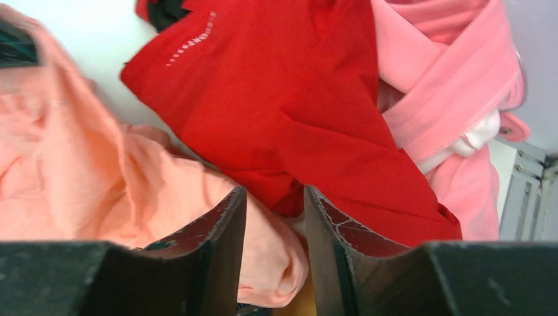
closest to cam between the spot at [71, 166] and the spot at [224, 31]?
spot at [71, 166]

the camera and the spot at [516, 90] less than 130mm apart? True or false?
false

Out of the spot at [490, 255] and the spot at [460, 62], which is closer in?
spot at [490, 255]

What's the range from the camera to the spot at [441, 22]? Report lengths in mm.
293

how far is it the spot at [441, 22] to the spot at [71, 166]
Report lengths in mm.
386

